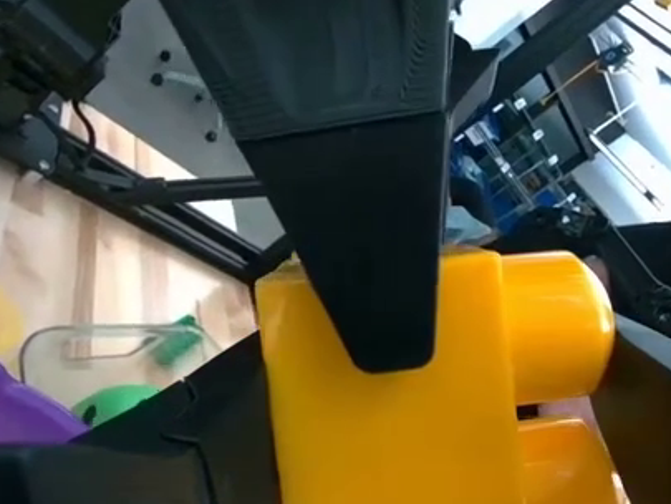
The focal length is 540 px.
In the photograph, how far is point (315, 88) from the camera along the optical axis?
74 mm

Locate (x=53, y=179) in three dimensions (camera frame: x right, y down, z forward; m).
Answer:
(-0.290, -0.075, 0.595)

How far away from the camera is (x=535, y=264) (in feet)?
0.306

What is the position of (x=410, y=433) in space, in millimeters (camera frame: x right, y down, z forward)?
(12, 29, 86)

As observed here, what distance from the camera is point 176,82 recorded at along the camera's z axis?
10.301ft

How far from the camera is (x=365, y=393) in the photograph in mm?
85

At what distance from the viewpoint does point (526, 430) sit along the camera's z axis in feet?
0.307

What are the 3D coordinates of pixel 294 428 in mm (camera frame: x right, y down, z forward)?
(-6, 27, 85)

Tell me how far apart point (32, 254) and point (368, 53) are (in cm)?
52.3

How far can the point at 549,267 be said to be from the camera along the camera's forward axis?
0.092m

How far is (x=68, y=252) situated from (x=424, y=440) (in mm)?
542

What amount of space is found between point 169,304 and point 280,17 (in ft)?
1.924

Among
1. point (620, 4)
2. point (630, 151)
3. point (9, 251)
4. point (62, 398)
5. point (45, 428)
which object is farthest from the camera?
point (630, 151)

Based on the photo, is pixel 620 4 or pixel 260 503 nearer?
pixel 260 503

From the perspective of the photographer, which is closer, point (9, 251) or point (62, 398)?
point (62, 398)

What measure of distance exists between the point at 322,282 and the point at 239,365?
0.017 metres

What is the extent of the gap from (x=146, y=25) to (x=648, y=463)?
3568 mm

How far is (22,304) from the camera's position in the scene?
47.7 cm

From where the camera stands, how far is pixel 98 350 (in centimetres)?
51.0

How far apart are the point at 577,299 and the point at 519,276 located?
0.035ft

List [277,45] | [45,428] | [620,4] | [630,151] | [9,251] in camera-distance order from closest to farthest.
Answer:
[277,45] < [45,428] < [9,251] < [620,4] < [630,151]

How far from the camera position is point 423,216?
0.245 feet
